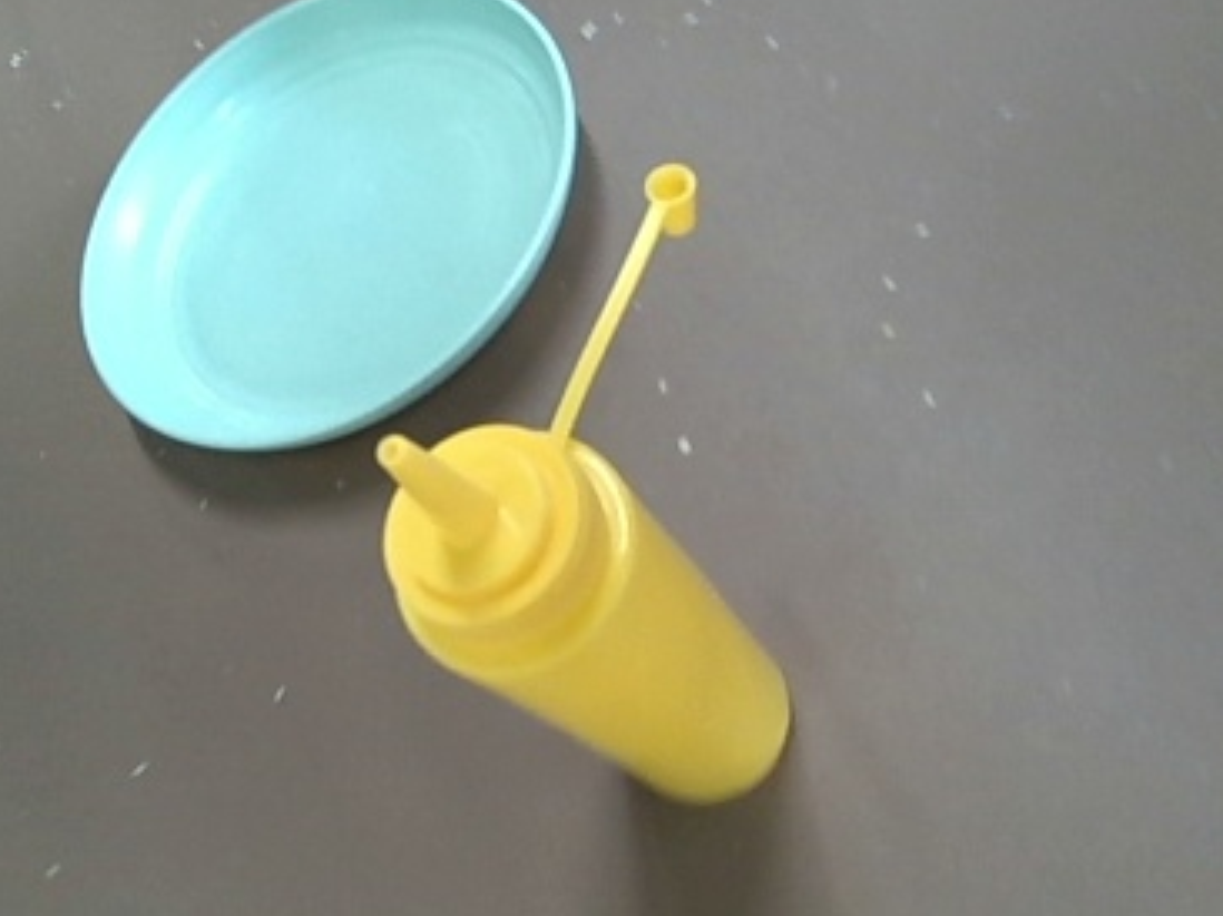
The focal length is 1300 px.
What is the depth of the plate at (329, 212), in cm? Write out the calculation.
True size ≈ 19.6 cm
Opposite edges: (131, 412), (528, 15)
Apparent size = √((528 - 131)² + (412 - 15)²) = 561 px
Distance from the camera = focal length · true size / apparent size = 1300 · 19.6 / 561 = 45.4 cm
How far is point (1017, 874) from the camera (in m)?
0.305
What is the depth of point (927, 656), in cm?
33.4
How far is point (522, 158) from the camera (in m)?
0.447
